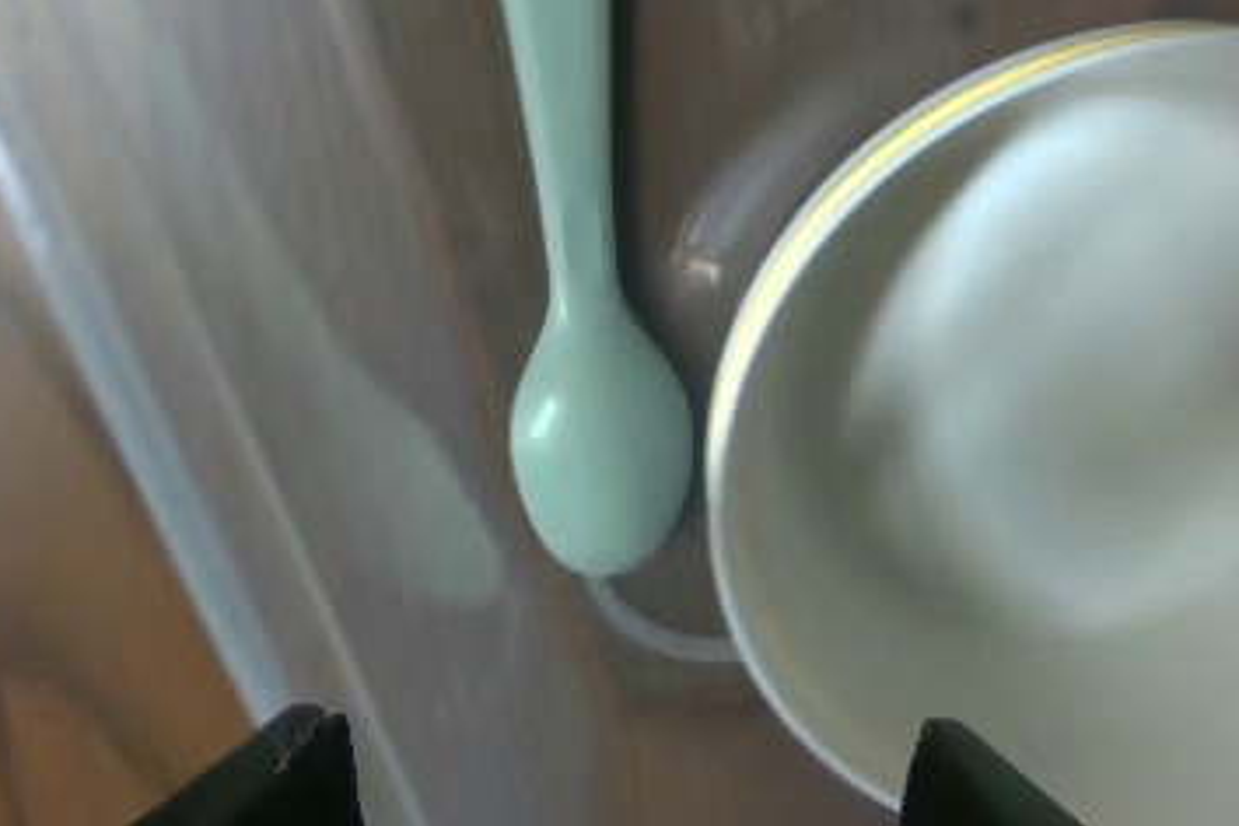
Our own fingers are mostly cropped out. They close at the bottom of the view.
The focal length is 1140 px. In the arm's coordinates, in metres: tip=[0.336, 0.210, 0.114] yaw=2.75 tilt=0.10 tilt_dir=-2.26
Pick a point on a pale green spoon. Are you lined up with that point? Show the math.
Pale green spoon: at (600, 411)
Where the gripper would land: (600, 377)
Error right in the picture ≈ 0.000 m
Error up in the picture ≈ -0.007 m
Picture right, in the arm's axes = (cos(yaw), sin(yaw)) = (cos(2.75), sin(2.75)) = (-0.924, 0.382)
Picture up, in the arm's axes = (-sin(yaw), cos(yaw)) = (-0.382, -0.924)
Move = error right × picture right + error up × picture up = 0.000 × (-0.924, 0.382) + (-0.007) × (-0.382, -0.924) = (0.003, 0.006) m
Goal = tip + move = (0.336, 0.210) + (0.003, 0.006) = (0.339, 0.216) m
Distance to move = √(0.003² + 0.006²) = 0.007 m
Lined up (within 0.02 m)? 0.007 < 0.02, so yes
